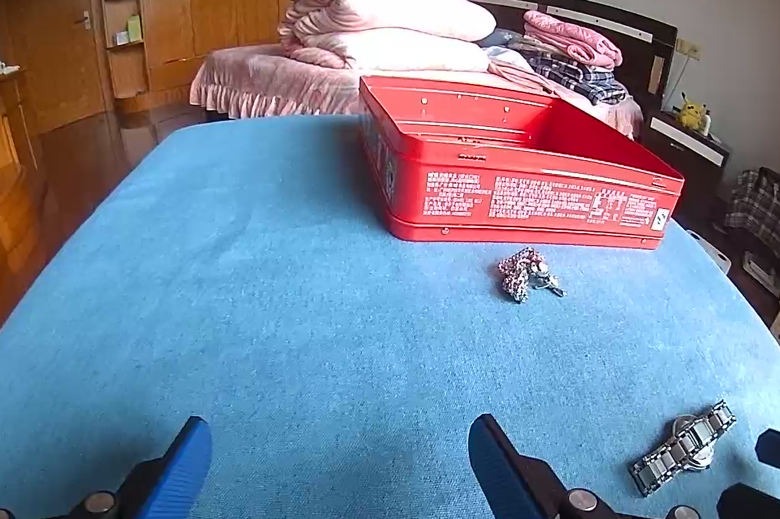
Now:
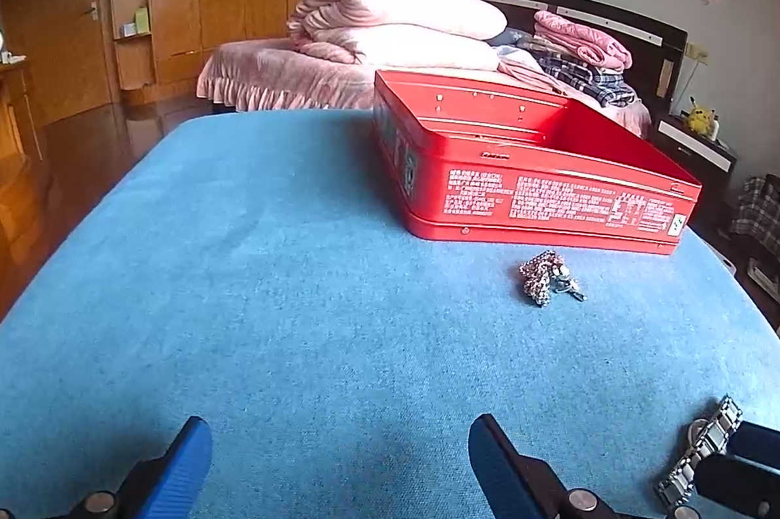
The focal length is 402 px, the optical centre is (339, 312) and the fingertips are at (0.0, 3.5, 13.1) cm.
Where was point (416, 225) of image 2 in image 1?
[396, 227]
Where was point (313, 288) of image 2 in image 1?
[296, 290]
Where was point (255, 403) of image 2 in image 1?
[241, 399]
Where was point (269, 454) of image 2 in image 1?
[254, 448]
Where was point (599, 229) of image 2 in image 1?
[579, 226]
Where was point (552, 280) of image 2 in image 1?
[531, 277]
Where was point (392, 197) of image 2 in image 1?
[376, 201]
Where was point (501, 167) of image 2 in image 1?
[479, 168]
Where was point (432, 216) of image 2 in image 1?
[411, 218]
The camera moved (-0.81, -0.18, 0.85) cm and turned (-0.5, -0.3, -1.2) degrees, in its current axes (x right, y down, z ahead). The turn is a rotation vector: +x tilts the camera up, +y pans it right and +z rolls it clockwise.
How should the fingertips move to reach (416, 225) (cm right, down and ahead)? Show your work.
In image 1: (396, 227)
Lens distortion: small
With the camera's turn undone = (396, 227) rotated by (0.5, 0.3, 1.2) degrees = (400, 225)
Disparity in x = 400 - 416 = -16 px
Pixels from centre = 400 - 339 = 61 px
Depth = (focal length * move right - pixels from centre * move ahead) / disparity = (402 * (-0.81) - 61 * 0.85) / (-16) = (-325.62 - 51.85) / (-16) = -377.47 / (-16) = 23.6 cm
Right of the camera ≈ 4.6 cm
Down from the camera ≈ -5.3 cm
From the fingertips = (right, down, depth) - fingertips = (4.6, -5.3, 23.6) - (0.0, 3.5, 13.1) = (4.6, -8.8, 10.5) cm
Would the fingertips close on that exact spot? no
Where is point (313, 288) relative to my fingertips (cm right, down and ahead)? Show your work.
In image 1: (296, 290)
Lens distortion: small
With the camera's turn undone = (296, 290) rotated by (0.5, 0.3, 1.2) degrees = (299, 286)
Disparity in x = 299 - 313 = -14 px
Pixels from centre = 299 - 339 = -40 px
Depth = (focal length * move right - pixels from centre * move ahead) / disparity = (402 * (-0.81) - (-40) * 0.85) / (-14) = (-325.62 - (-34)) / (-14) = -291.62 / (-14) = 20.8 cm
Right of the camera = (x - centre x) * depth / focal length = (313 - 339) * 20.8 / 402 = -1.3 cm
Down from the camera = (y - centre y) * depth / focal length = (288 - 312) * 20.8 / 402 = -1.2 cm
From the fingertips = (right, down, depth) - fingertips = (-1.3, -1.2, 20.8) - (0.0, 3.5, 13.1) = (-1.3, -4.7, 7.7) cm
Would the fingertips close on that exact spot? no
